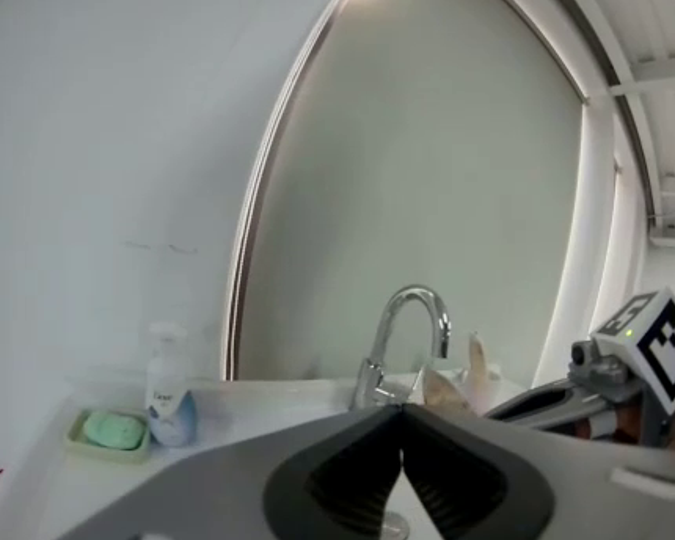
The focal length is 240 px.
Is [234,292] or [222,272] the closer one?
[222,272]

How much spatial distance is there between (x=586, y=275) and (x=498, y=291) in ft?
2.59

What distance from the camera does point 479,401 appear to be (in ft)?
1.40

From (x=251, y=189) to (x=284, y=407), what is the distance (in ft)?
1.32

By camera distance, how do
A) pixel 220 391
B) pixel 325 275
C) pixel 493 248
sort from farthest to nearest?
1. pixel 493 248
2. pixel 325 275
3. pixel 220 391

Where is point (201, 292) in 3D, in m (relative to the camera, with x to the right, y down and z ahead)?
(-0.196, 0.029, 0.332)

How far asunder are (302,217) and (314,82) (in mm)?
323

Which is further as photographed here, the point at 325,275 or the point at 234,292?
the point at 325,275

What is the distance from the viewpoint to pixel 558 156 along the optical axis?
86.0 centimetres

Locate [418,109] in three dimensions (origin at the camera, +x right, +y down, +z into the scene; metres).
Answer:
(0.204, -0.460, 0.578)

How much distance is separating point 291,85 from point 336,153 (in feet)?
0.59

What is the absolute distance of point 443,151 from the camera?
24.38 inches

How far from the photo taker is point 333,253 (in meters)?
0.55

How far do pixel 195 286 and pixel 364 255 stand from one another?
373mm

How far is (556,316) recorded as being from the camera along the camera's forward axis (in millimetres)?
1012

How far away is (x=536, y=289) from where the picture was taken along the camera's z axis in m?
0.89

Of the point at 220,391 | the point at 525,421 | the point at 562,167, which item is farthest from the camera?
the point at 562,167

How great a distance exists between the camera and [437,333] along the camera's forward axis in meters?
0.26

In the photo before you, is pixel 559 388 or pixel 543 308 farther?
pixel 543 308

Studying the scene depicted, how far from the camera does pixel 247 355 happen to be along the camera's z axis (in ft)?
1.68

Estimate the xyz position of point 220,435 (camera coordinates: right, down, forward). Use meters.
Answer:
(-0.175, 0.224, 0.284)

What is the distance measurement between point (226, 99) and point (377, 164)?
0.37 meters

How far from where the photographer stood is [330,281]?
557mm
